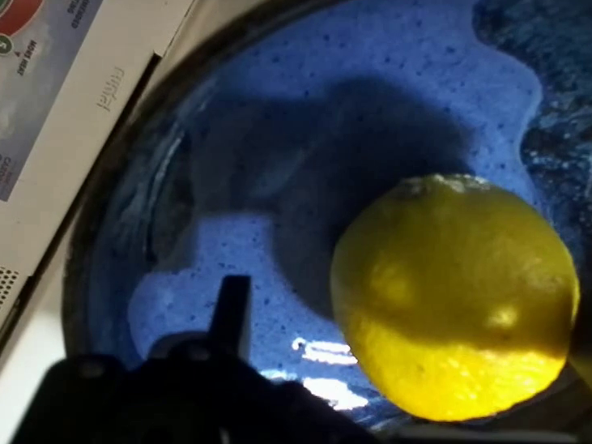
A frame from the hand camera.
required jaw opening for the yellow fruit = 0.063 m
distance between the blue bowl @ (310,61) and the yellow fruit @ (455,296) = 0.071 m
